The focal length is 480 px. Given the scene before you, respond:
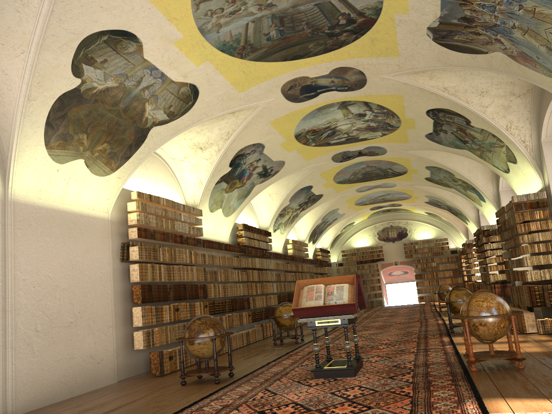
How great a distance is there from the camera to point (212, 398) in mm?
8487

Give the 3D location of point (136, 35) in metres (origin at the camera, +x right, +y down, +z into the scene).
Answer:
(-2.73, -3.54, 9.34)

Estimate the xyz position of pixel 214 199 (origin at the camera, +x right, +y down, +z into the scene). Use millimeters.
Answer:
(-2233, -634, 17440)

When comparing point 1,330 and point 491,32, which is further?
point 491,32

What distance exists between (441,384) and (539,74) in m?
6.51

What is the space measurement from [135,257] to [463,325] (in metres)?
8.01

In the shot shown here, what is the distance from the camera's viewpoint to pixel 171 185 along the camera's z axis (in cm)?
1586

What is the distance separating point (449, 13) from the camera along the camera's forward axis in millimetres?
9367

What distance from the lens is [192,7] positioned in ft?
30.2

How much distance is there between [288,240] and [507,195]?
12.8 metres

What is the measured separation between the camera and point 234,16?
32.2 feet

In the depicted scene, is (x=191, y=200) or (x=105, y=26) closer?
(x=105, y=26)

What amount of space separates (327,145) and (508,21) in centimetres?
1073

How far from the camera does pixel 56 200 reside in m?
10.5

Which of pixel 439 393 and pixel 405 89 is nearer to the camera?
pixel 439 393

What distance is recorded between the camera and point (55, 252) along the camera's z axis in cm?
1026

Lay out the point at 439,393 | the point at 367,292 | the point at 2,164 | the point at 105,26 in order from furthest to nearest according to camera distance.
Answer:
the point at 367,292
the point at 2,164
the point at 105,26
the point at 439,393

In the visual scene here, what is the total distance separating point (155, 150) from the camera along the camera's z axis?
42.2 feet

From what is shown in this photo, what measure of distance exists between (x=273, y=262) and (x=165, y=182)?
29.9ft

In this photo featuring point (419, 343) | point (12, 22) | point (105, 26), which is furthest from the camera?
point (419, 343)

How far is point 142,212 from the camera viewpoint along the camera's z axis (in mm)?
12995

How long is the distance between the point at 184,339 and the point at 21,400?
3.16 m

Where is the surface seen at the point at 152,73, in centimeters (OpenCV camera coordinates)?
(-273, -316, 1056)
